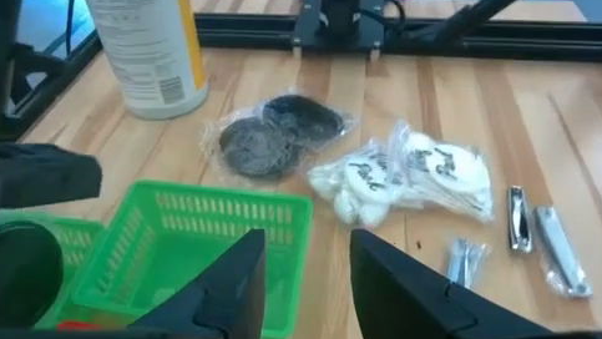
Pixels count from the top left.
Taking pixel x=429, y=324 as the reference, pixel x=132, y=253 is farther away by 10.1 inches.
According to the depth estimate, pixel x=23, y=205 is 6.3 inches from the camera.
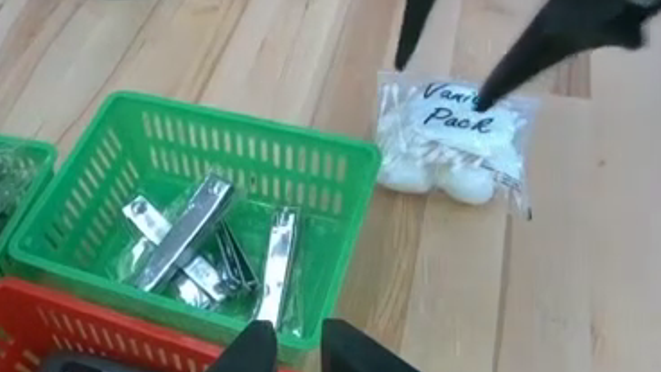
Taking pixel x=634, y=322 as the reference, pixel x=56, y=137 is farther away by 2.7 inches.
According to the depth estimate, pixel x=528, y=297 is 12.1 inches from the camera.
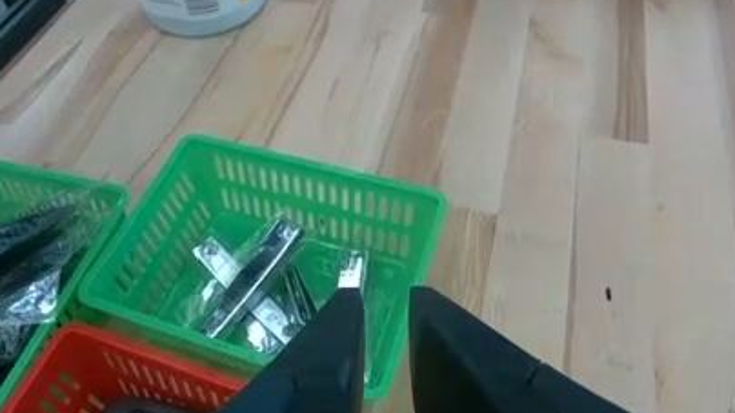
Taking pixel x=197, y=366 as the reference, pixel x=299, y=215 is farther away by 3.6 inches.
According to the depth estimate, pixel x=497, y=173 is 15.0 inches from the camera.
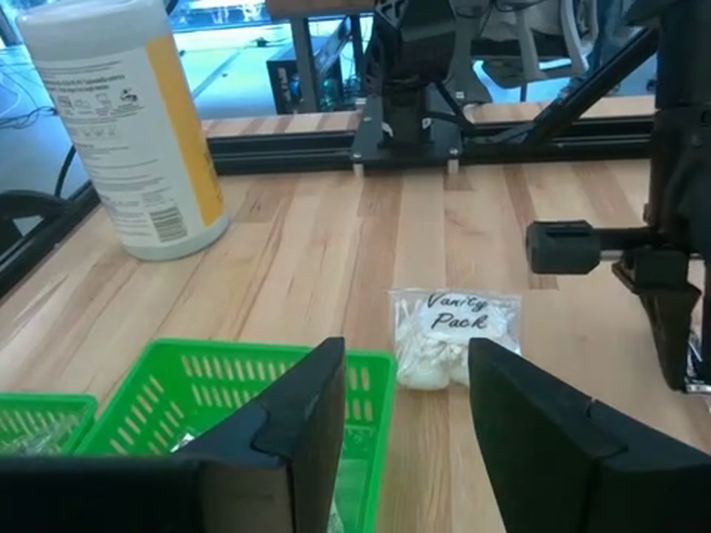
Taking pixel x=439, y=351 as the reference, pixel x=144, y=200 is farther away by 4.6 inches.
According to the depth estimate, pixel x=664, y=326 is 9.9 inches from the camera.
